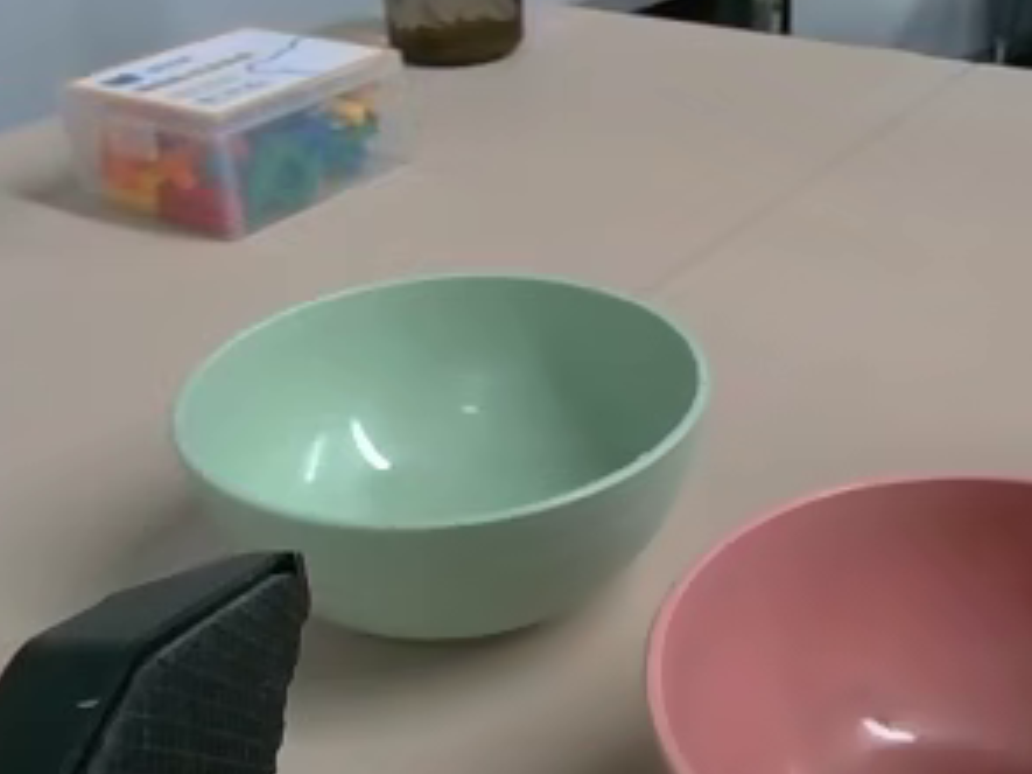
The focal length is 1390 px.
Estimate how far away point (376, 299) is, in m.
0.396
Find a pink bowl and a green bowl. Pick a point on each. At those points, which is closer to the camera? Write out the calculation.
Pink bowl: at (862, 663), depth ≈ 30.1 cm
Green bowl: at (463, 443), depth ≈ 40.2 cm
Comparison: 30.1 < 40.2
Closer: pink bowl
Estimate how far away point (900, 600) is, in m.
0.301
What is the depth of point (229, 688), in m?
0.086
